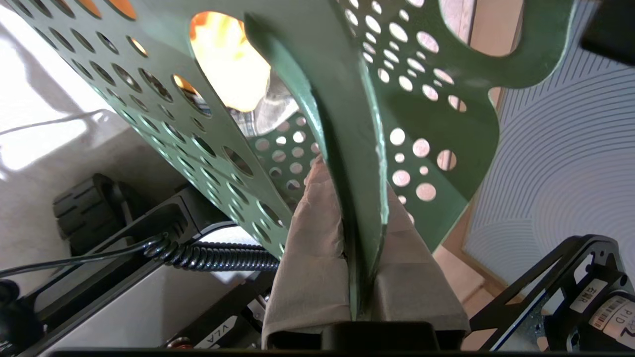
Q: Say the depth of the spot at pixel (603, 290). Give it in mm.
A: 346mm.
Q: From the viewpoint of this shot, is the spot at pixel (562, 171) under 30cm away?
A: No.
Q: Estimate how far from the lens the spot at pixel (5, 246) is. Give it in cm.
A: 42.5cm.
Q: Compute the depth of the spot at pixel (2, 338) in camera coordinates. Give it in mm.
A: 256mm.
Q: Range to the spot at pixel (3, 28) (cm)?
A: 36.7cm.
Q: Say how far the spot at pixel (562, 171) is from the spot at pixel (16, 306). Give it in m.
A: 0.916m.
